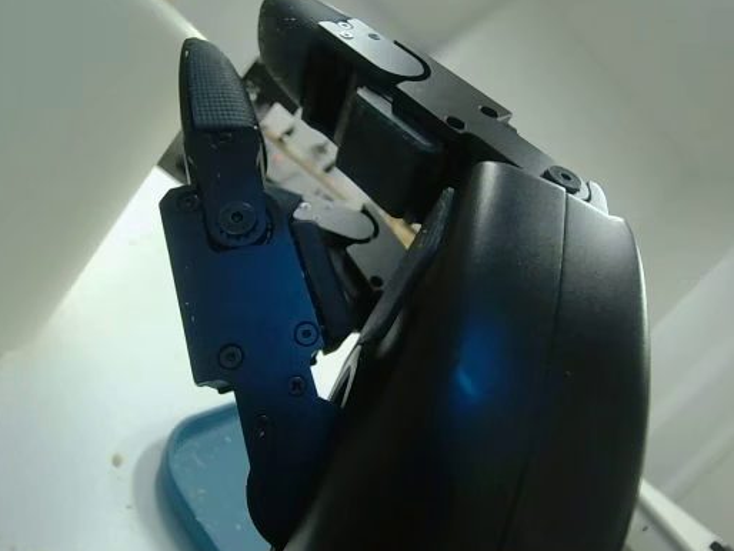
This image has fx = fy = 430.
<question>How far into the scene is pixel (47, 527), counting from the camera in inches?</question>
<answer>5.9 in</answer>
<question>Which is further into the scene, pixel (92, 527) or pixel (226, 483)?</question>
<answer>Pixel (226, 483)</answer>
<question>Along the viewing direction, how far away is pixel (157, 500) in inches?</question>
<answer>7.5 in</answer>
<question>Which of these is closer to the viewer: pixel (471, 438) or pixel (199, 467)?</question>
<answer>Pixel (471, 438)</answer>
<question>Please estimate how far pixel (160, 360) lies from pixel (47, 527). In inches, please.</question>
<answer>4.9 in</answer>
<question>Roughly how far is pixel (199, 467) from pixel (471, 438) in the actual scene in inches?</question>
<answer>7.9 in</answer>
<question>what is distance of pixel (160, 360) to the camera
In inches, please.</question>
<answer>10.5 in</answer>
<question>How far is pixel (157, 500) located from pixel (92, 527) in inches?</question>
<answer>1.2 in</answer>
